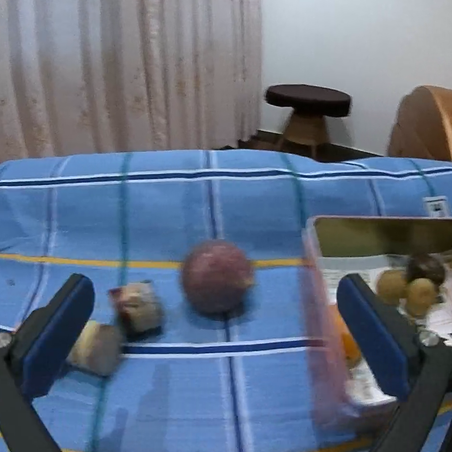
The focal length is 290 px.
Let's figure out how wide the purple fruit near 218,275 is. 47 mm
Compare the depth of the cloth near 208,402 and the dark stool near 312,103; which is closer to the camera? the cloth
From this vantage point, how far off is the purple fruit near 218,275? 179 mm
